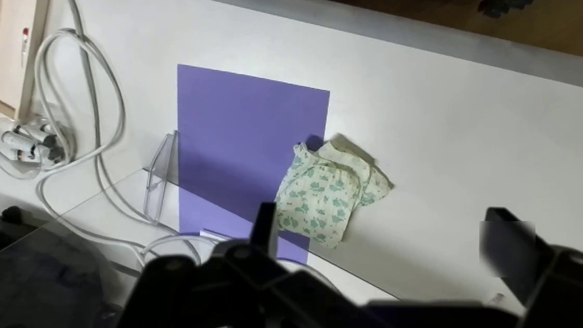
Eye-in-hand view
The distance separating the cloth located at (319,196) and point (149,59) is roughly 36.4 centimetres.
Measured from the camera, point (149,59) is 65.6 centimetres away.
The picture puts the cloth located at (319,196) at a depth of 60.6 centimetres.
